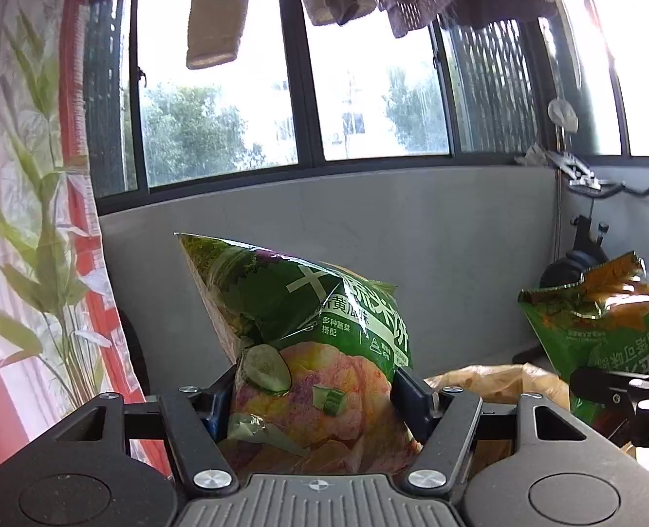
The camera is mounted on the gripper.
From the viewpoint of this photo, the brown paper bag at (x=488, y=380) is 13.9 inches away.
The segment joining the plant at (x=50, y=268) and the grey low wall at (x=424, y=228) has a length of 55.6 inches.
The nearer to the camera, of the green rice-cracker bag at (x=307, y=326) and the grey low wall at (x=424, y=228), is the green rice-cracker bag.
The point at (x=223, y=293) appears at a camera distance of 5.1 inches.
distance from the corn-chip bag at (x=605, y=326) to the green rice-cracker bag at (x=307, y=326) is roughly 6.6 inches
Measured from the camera, the corn-chip bag at (x=605, y=326) is 6.1 inches away.
Relative to the camera, the plant at (x=50, y=268) sits at a depth of 18.5 inches.
The camera is separated from the point at (x=250, y=427) by 3.9 inches.
